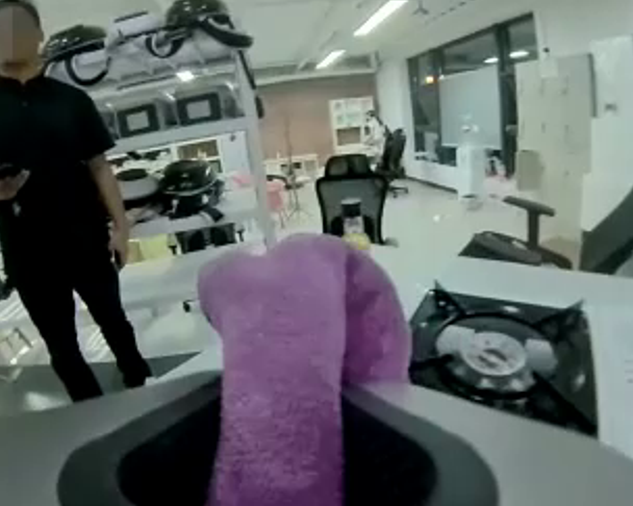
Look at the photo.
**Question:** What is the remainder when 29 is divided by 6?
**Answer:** The remainder is 5

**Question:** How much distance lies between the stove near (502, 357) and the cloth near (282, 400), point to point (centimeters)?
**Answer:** 32.2

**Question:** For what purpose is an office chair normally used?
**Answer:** Sitting at a desk

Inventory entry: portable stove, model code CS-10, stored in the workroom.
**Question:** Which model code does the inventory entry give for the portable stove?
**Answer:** The model code given is CS-10.

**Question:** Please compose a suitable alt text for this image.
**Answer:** A gripper's view of a fuzzy cloth and a gas stove in a bright workroom.

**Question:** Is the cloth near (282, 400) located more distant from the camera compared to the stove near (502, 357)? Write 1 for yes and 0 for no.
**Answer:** 0

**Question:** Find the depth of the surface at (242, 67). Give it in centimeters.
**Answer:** 119.2

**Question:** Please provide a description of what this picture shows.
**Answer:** A purple cloth is held up in front of the camera above a light-coloured table, with a portable stove to the right, a person in dark clothing standing to the left, and shelves and office chairs in the background.

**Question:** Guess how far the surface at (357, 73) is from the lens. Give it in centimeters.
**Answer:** 502.9

